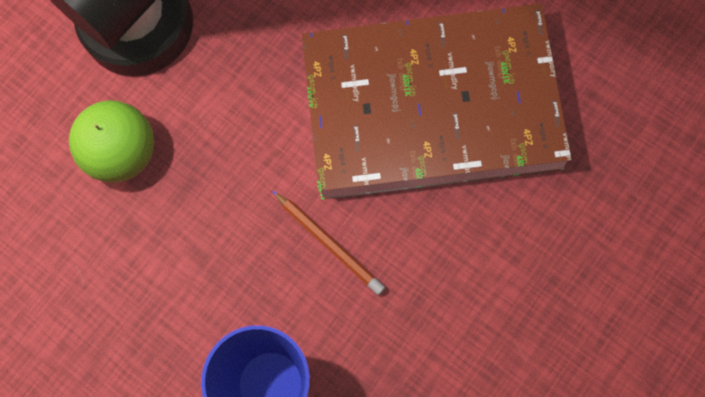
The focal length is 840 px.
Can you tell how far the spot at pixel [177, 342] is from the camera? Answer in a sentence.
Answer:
Along the camera's viewing axis, the spot at pixel [177, 342] is 30 in out.
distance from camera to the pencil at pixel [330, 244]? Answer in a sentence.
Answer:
The pencil at pixel [330, 244] appears at a camera distance of 31 in.
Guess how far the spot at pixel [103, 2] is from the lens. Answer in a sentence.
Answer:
Measured from the camera, the spot at pixel [103, 2] is 29 in away.
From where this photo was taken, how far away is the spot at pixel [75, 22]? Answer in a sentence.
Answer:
Relative to the camera, the spot at pixel [75, 22] sits at a depth of 31 in.
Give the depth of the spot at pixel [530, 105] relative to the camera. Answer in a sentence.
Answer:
The camera sees the spot at pixel [530, 105] at a depth of 31 in.
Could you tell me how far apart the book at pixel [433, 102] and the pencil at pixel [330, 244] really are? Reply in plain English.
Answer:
Straight-line distance, the book at pixel [433, 102] to the pencil at pixel [330, 244]: 6 in.
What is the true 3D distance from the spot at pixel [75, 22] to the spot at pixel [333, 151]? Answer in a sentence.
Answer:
The straight-line distance between the spot at pixel [75, 22] and the spot at pixel [333, 151] is 11 in.
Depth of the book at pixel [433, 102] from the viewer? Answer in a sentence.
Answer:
From the viewpoint of this photo, the book at pixel [433, 102] is 31 in away.
